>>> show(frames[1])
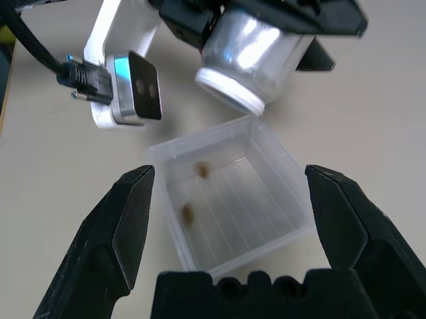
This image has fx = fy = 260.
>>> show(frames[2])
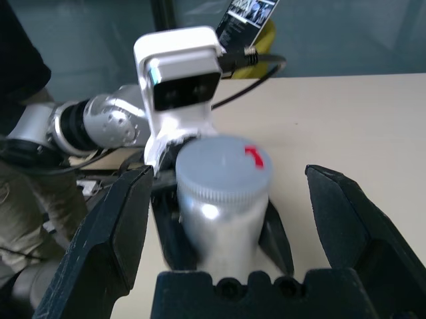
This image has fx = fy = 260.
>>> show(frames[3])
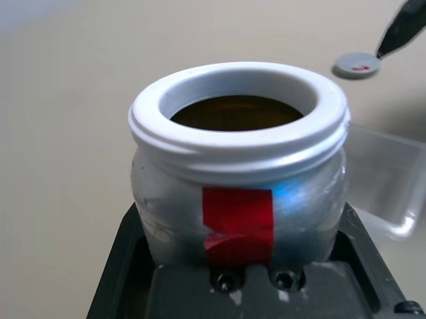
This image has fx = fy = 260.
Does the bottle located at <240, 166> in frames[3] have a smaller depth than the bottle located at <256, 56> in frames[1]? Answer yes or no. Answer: Yes.
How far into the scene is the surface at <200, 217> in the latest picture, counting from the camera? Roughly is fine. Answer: Around 0.06 metres.
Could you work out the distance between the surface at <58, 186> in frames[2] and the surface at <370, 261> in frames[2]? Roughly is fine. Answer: Around 0.78 metres.
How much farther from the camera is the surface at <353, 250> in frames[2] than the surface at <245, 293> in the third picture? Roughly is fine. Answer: 0.03 metres.
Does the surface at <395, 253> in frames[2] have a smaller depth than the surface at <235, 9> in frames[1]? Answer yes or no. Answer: Yes.
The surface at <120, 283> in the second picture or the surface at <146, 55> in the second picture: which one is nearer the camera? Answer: The surface at <120, 283> in the second picture.
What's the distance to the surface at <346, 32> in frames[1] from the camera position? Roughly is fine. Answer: Around 0.13 metres.
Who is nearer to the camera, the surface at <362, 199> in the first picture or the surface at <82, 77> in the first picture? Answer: The surface at <362, 199> in the first picture.
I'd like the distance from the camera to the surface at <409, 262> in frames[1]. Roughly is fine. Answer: Around 0.07 metres.
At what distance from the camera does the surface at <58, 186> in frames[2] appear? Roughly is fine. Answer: Around 0.71 metres.
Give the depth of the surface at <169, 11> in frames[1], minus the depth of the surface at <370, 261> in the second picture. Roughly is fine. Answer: 0.08 metres.
